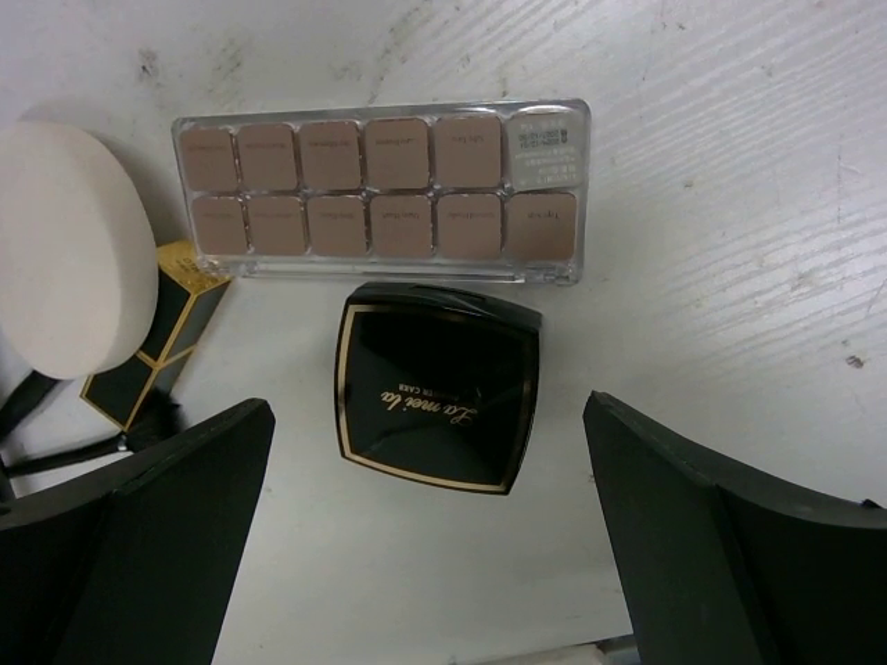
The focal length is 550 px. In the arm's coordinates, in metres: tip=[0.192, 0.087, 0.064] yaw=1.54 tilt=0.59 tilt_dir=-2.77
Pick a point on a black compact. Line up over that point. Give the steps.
Black compact: pixel (435, 363)
Spot straight below the gripper: (449, 373)
Error right in the image: about -0.005 m
Error up in the image: about 0.003 m
Image right, in the arm's axes = (cos(yaw), sin(yaw)) = (cos(1.54), sin(1.54)) = (0.031, 1.000)
Image up, in the arm's axes = (-sin(yaw), cos(yaw)) = (-1.000, 0.031)
Move = error right * image right + error up * image up = -0.005 * (0.031, 1.000) + 0.003 * (-1.000, 0.031) = (-0.003, -0.005) m
Goal = tip + move = (0.192, 0.087) + (-0.003, -0.005) = (0.189, 0.082) m
Distance to move = sqrt((-0.003)^2 + (-0.005)^2) = 0.006 m
Lined up to begin with (within 0.02 m)? 0.006 < 0.02, so yes
